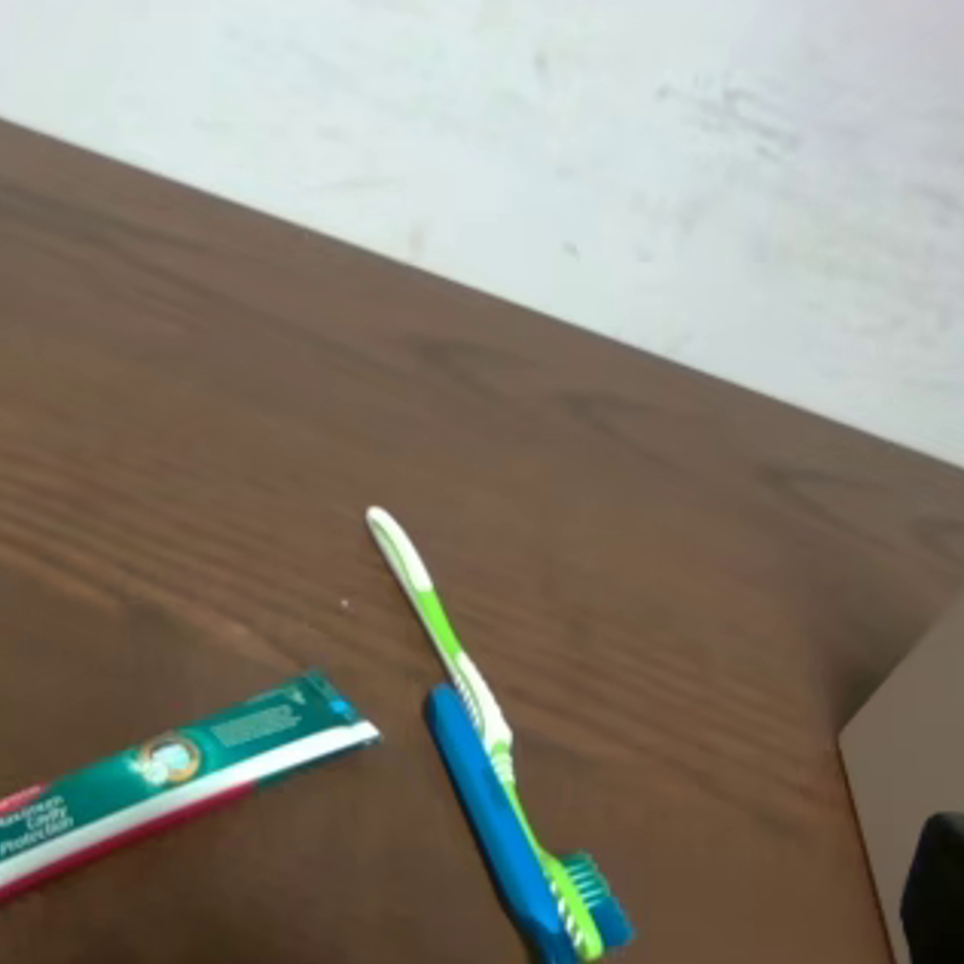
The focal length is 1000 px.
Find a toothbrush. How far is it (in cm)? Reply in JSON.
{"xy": [584, 901], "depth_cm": 27.4}
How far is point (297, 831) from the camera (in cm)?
27.7
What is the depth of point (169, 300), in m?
0.48
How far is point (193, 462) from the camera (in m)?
0.39
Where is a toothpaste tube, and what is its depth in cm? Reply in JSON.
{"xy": [83, 812], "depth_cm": 24.0}
